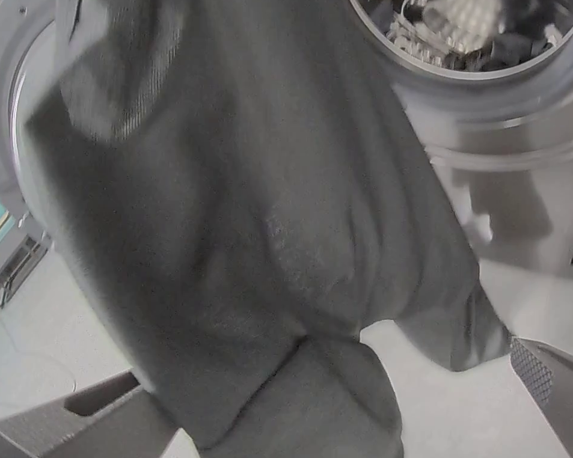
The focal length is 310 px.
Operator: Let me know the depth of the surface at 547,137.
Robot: 23.5 cm from the camera.
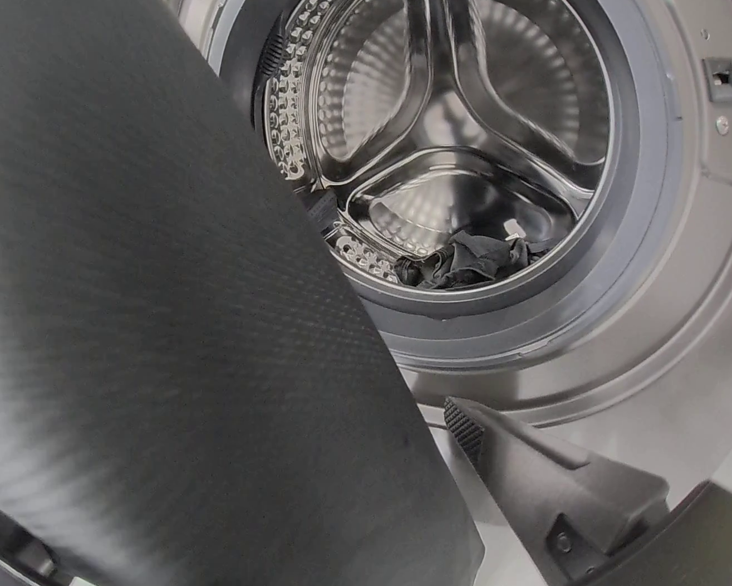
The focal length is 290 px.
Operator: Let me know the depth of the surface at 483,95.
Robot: 32.9 cm from the camera.
